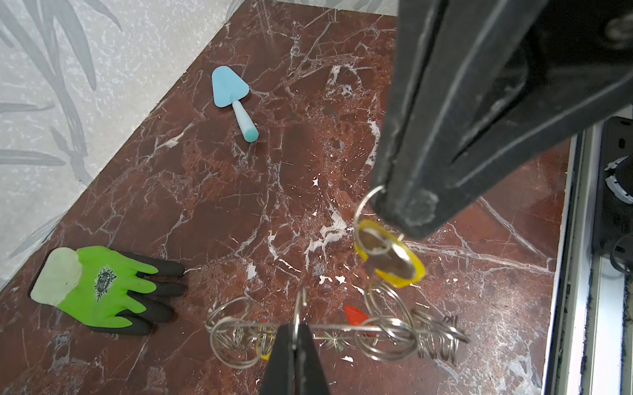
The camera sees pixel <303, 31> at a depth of 58.8 centimeters.
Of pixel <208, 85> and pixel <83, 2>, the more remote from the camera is pixel <208, 85>.
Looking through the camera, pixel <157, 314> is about 34.8 centimeters away.
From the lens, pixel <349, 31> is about 56.9 centimeters away.
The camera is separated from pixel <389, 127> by 6.7 centimeters.
